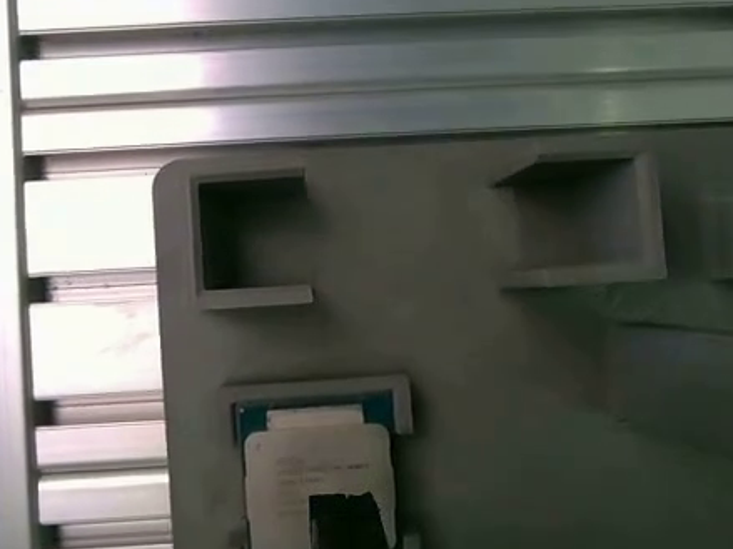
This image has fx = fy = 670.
* **measured depth of pixel (122, 249):** 21 cm
* **pixel (124, 271) z distance from camera:** 21 cm
* **depth of pixel (505, 14):** 23 cm
* **more distant: pixel (581, 0) or pixel (586, 169):** pixel (581, 0)
* **pixel (236, 498) z distance from camera:** 20 cm
* **spatial distance pixel (122, 249) to pixel (581, 0):** 18 cm
* **real distance pixel (570, 259) to pixel (586, 169):** 3 cm
* **straight-line distance pixel (505, 14) to pixel (124, 271):** 15 cm
